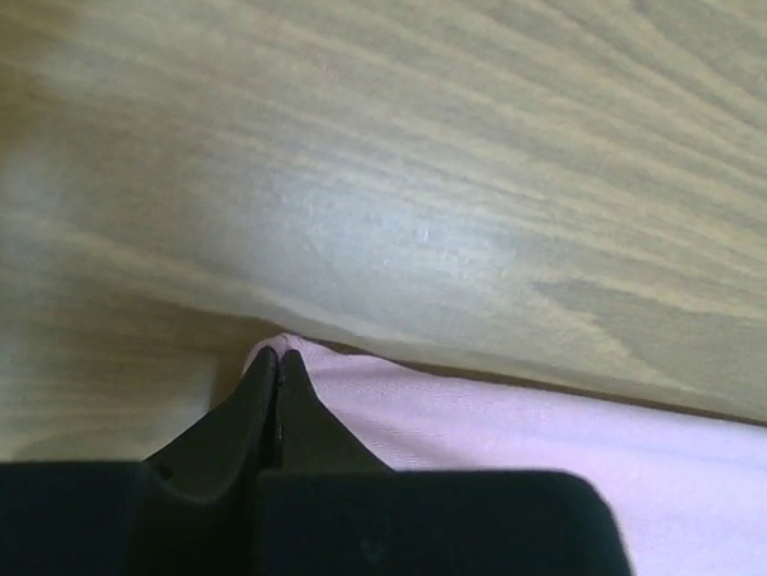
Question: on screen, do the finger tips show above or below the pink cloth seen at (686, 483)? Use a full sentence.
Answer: The finger tips appear above the pink cloth seen at (686, 483) in the frame.

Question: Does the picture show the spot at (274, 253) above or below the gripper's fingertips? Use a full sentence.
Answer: In the picture, the spot at (274, 253) is above the gripper's fingertips.

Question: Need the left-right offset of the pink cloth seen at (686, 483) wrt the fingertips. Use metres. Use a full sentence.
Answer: Relative to the jaws, the side-to-side position of the pink cloth seen at (686, 483) is 0.158 m to the right.

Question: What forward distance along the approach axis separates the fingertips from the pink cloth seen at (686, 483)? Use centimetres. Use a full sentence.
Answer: The forward offset of the pink cloth seen at (686, 483) from the gripper's fingertips along the approach axis is 0.7 cm.

